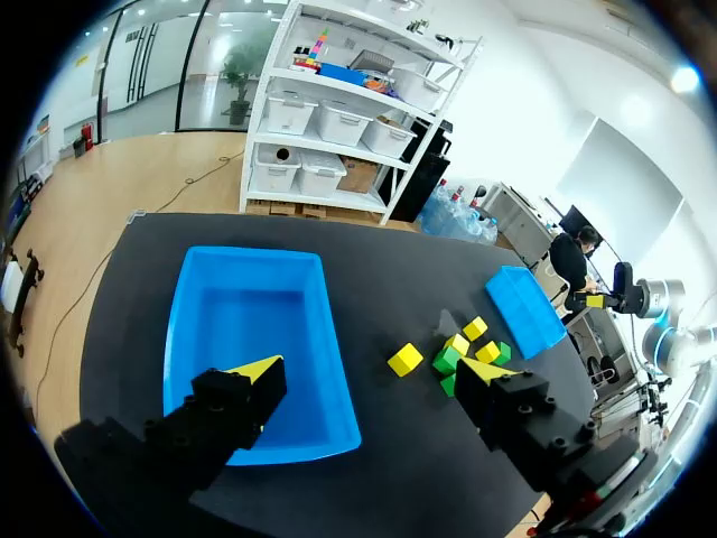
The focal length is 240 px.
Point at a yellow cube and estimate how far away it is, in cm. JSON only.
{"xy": [407, 359], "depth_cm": 29.1}
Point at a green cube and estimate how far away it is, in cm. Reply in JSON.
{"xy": [446, 359], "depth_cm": 31.6}
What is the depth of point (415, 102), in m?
1.178
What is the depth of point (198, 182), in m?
1.354
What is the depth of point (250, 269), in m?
0.266
